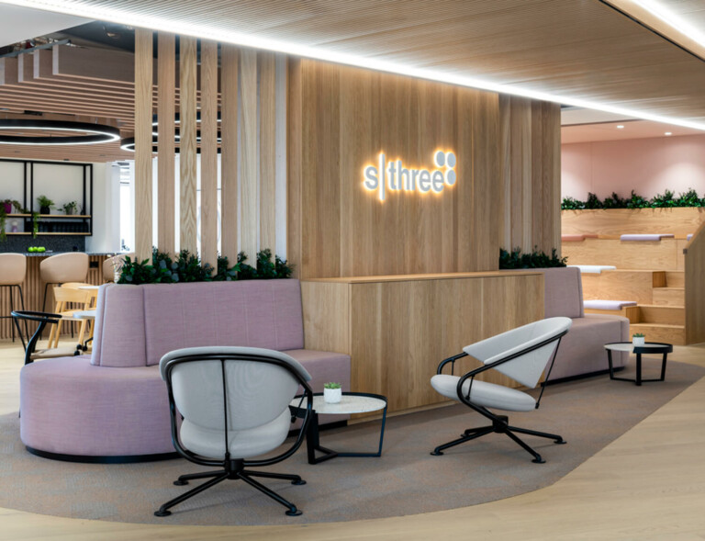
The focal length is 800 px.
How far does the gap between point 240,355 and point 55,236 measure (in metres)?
14.4

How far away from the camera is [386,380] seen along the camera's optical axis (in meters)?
6.71

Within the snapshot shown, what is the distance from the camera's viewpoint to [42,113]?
11305mm

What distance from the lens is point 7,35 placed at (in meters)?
6.43

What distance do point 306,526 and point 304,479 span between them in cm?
86

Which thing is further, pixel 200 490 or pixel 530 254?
pixel 530 254

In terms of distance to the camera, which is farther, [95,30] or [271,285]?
[95,30]

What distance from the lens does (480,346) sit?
6.25m

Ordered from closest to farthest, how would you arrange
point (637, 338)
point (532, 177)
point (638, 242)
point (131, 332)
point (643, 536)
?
1. point (643, 536)
2. point (131, 332)
3. point (637, 338)
4. point (532, 177)
5. point (638, 242)

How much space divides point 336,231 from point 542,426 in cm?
245

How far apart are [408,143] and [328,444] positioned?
325 cm

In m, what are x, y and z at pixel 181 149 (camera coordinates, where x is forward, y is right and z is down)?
(6.39, -1.38, -0.97)

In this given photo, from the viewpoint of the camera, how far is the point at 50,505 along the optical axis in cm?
438

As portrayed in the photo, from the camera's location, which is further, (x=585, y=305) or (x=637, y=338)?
(x=585, y=305)

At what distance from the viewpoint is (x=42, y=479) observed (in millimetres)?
4879

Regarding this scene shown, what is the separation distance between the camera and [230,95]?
264 inches

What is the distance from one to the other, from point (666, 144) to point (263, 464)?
12.4 m

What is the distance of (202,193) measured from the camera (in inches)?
261

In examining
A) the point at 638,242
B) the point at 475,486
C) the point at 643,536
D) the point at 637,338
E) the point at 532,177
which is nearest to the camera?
the point at 643,536

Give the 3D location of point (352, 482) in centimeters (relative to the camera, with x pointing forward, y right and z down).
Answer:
(484, 0, 129)

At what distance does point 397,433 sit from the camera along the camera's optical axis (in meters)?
6.20

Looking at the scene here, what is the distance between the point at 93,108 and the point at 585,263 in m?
8.34

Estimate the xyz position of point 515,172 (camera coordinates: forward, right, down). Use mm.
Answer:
(9578, 1961, -1182)
